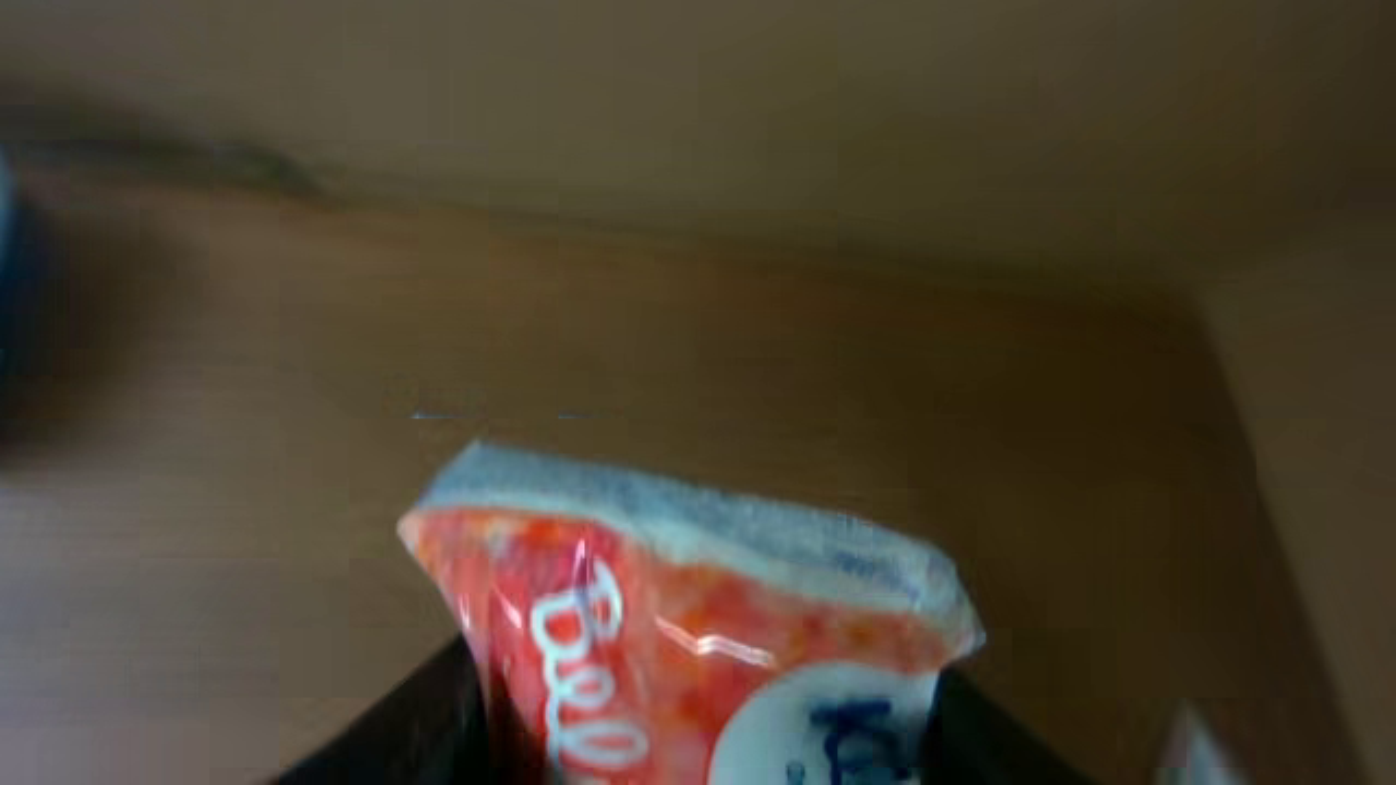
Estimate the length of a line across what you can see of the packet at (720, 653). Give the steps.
Real size ≈ 5.6 cm
Endpoints: (449, 604), (932, 693)
Size in the image = sqrt((932 - 449)^2 + (693 - 604)^2) = 491 px
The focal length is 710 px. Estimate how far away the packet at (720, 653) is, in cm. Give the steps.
Distance = focal length * real size / size in the image = 710 * 5.6 / 491 = 8.1 cm
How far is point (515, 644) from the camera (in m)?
0.082
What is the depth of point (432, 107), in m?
0.317
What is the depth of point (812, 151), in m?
0.363
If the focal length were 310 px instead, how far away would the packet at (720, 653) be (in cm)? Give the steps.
Distance = focal length * real size / size in the image = 310 * 5.6 / 491 = 3.5 cm
